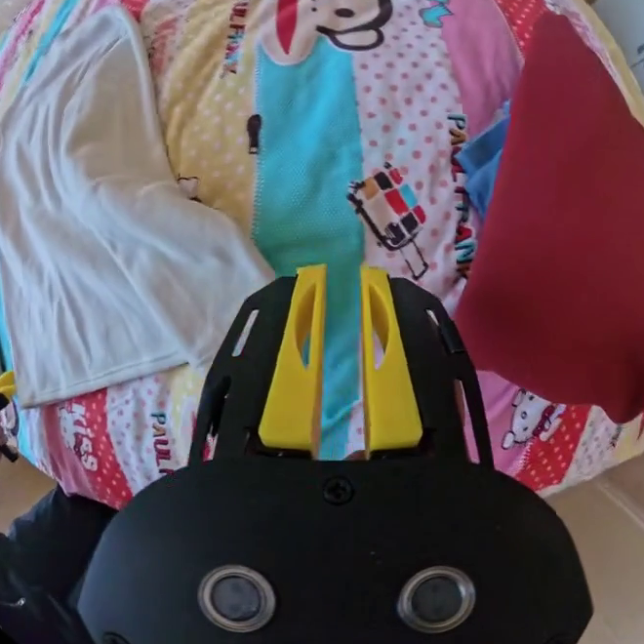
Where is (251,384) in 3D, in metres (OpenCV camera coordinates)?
(-0.020, 0.018, 0.076)

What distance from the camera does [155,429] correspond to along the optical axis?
31.2 centimetres

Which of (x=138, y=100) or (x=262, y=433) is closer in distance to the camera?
(x=262, y=433)

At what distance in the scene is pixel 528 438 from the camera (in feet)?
0.946

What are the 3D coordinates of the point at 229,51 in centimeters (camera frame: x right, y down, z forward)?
(-12.6, -33.4, 22.3)

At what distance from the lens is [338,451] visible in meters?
0.309

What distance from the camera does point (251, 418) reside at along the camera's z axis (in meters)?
0.069

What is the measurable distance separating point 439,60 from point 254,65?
0.226 metres

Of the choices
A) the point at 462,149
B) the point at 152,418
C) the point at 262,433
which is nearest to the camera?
the point at 262,433

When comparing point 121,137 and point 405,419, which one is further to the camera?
point 121,137

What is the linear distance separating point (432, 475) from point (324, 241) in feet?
0.783

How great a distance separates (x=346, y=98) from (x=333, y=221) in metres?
0.142

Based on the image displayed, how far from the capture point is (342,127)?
0.233m

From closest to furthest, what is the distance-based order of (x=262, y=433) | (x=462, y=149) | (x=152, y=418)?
(x=262, y=433) < (x=462, y=149) < (x=152, y=418)

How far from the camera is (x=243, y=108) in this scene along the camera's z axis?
240 millimetres

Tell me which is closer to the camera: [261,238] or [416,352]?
[416,352]

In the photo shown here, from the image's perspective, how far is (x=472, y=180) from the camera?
0.232 meters

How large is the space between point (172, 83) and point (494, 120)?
41.2 centimetres

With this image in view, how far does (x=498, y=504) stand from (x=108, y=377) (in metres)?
0.413

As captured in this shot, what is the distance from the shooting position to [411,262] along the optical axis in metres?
0.258

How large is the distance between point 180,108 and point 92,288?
0.824 ft

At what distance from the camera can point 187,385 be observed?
0.968 ft

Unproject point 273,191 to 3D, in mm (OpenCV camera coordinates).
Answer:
(-51, -132, 256)
